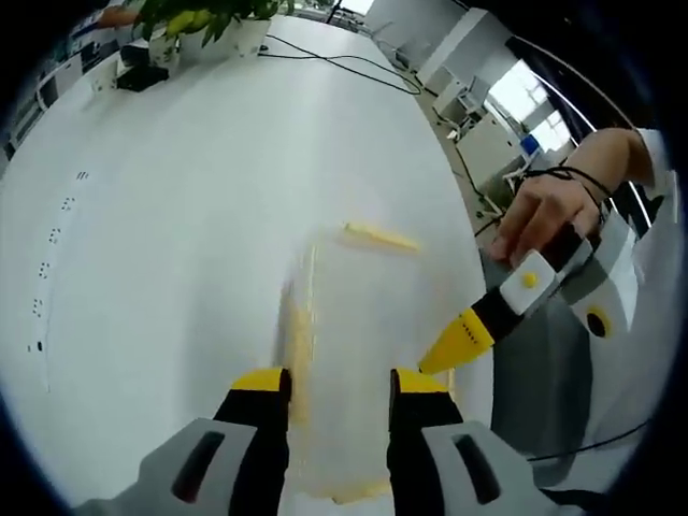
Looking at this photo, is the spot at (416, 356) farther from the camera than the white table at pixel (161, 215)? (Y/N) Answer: Y.
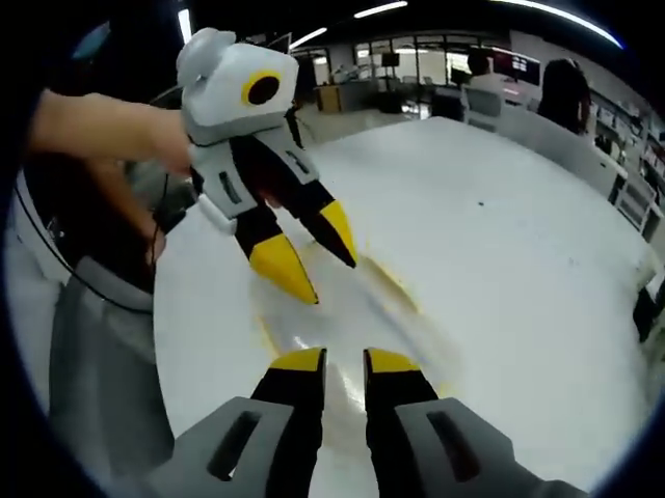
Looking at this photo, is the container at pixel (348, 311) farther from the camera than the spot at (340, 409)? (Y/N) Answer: Y.
